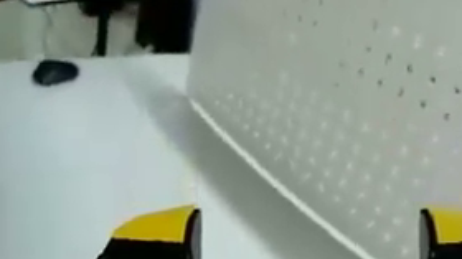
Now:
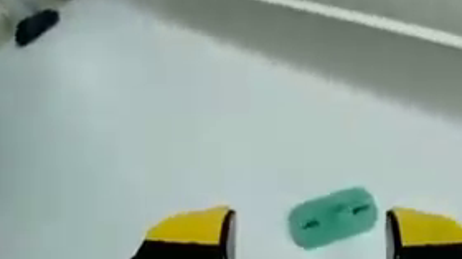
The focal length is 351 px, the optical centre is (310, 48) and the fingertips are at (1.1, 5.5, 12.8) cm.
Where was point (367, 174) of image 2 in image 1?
out of view
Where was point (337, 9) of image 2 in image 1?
[307, 207]
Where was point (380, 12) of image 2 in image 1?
[337, 225]
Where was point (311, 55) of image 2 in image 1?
[276, 237]
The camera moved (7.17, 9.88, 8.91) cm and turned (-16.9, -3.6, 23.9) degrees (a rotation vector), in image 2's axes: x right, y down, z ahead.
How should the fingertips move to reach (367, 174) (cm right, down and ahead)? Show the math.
Match in image 1: out of view, so can't triangulate
Estimated depth ≈ 18.9 cm
Right of the camera ≈ 3.3 cm
Down from the camera ≈ 7.2 cm
From the fingertips = (right, down, depth) - fingertips = (3.3, 7.2, 18.9) - (1.1, 5.5, 12.8) = (2.2, 1.7, 6.1) cm
Between the fingers? no
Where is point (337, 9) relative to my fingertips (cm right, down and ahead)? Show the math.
Match in image 1: (307, 207)
Lens distortion: too large to triangulate
Estimated depth ≈ 34.5 cm
Right of the camera = (x - centre x) · depth / focal length = (337 - 310) · 34.5 / 351 = 2.7 cm
Down from the camera = (y - centre y) · depth / focal length = (9 - 48) · 34.5 / 351 = -3.8 cm
From the fingertips = (right, down, depth) - fingertips = (2.7, -3.8, 34.5) - (1.1, 5.5, 12.8) = (1.6, -9.3, 21.7) cm
Between the fingers? no
